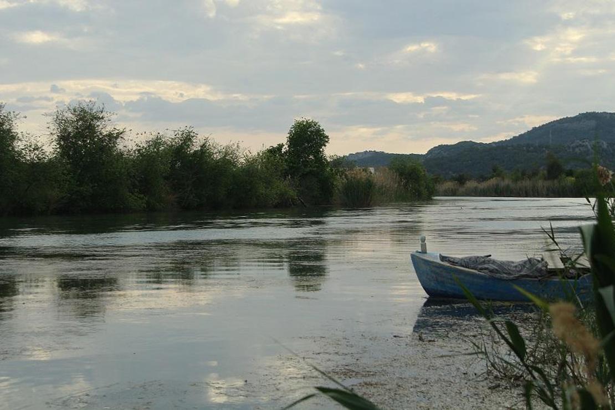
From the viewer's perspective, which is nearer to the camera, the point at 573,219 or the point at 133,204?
the point at 573,219

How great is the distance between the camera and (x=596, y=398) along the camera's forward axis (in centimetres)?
139

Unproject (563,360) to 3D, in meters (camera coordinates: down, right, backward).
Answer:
(0.69, 1.13, -3.43)

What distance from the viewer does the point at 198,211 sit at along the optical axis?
200 feet

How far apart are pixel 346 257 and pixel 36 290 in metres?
8.80

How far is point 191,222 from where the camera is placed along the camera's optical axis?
41.7 m

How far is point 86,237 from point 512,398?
24.3m

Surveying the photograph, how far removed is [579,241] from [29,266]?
1640cm

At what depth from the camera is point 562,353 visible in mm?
3600

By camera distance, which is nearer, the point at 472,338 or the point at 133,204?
the point at 472,338

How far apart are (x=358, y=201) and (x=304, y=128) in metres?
9.47

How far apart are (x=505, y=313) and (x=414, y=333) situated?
2122 mm

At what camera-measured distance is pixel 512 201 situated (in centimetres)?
7850

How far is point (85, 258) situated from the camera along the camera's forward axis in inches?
813

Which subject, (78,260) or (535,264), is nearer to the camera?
(535,264)

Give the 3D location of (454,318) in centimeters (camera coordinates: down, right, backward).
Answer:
(161, 209, -1104)

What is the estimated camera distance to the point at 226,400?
673 centimetres

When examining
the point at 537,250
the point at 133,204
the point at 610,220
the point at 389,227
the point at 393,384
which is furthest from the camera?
the point at 133,204

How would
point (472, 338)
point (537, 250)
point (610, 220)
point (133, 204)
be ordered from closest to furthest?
point (610, 220)
point (472, 338)
point (537, 250)
point (133, 204)

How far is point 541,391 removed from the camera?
8.95ft

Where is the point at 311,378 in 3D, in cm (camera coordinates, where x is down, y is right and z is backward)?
(170, 4, -757)

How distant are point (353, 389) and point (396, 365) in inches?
47.4

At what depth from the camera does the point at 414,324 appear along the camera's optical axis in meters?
10.6
